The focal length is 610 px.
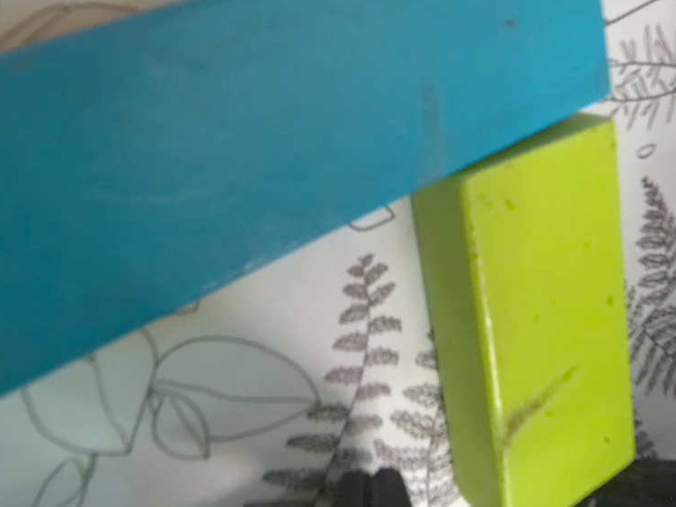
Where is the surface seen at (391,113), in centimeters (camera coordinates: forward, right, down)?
(7.3, 0.7, -1.6)

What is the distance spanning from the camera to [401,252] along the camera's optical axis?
0.318 ft

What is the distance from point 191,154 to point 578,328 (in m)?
0.066

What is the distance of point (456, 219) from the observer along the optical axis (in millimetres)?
83

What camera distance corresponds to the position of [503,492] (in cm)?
10.0

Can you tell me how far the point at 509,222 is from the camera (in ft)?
0.281

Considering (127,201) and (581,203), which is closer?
(127,201)

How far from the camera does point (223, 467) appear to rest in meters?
0.093

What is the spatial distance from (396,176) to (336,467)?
49mm

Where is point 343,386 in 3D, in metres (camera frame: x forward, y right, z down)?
(0.099, 0.001, 0.019)

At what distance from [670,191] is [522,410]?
59mm

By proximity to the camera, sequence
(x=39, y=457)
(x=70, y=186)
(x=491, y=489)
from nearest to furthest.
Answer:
(x=70, y=186)
(x=39, y=457)
(x=491, y=489)

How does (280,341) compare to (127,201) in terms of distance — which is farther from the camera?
(280,341)

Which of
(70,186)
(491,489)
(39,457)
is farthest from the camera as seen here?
(491,489)

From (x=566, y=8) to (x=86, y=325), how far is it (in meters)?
0.070

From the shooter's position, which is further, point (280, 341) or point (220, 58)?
point (280, 341)

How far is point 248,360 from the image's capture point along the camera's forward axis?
0.090m

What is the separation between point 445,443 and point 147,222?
7.0 centimetres

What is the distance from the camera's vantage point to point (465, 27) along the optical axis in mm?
74

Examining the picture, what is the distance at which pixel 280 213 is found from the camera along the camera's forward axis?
70 millimetres

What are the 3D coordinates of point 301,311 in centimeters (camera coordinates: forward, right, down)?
(9.2, -0.5, 0.7)

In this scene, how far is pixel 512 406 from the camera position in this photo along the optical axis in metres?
0.096
